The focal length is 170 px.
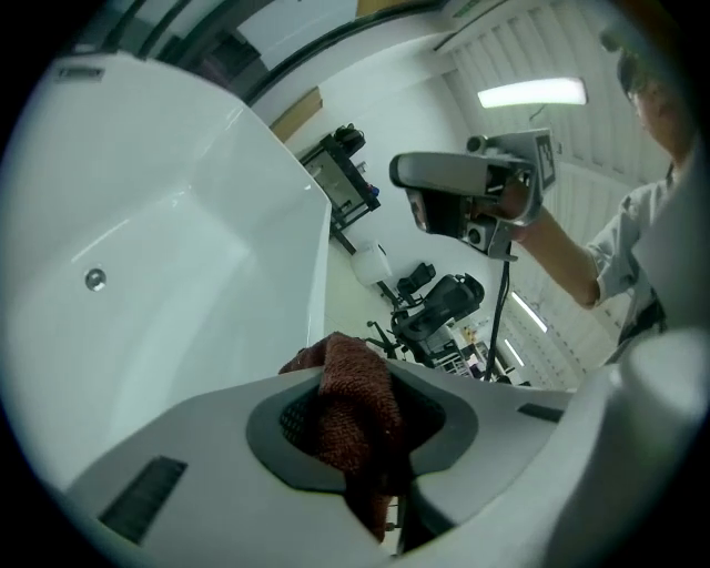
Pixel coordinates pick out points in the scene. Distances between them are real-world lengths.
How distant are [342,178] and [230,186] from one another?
1.303 meters

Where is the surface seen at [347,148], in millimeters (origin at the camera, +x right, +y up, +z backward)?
(-63, 1205, -1232)

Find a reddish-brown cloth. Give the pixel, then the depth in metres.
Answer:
[353,417], 0.069 metres

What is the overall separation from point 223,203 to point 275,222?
227 mm

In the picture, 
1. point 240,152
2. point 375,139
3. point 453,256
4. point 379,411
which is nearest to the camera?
point 379,411

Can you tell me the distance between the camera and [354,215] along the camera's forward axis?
1.779 metres

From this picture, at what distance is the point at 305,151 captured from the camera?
1301 mm

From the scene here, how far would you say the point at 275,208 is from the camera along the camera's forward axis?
0.588 meters

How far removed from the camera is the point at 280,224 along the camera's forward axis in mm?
594

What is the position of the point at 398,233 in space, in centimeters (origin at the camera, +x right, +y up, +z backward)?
(58.0, 68.6, -213.1)

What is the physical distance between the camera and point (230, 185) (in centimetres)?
49.3

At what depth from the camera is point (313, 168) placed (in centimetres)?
132.4

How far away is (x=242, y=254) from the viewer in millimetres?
591

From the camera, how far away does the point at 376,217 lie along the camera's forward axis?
1967 millimetres

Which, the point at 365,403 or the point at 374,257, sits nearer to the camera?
the point at 365,403

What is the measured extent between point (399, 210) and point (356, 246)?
719mm

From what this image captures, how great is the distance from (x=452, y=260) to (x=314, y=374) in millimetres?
2969

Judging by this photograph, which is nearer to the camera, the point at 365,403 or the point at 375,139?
the point at 365,403
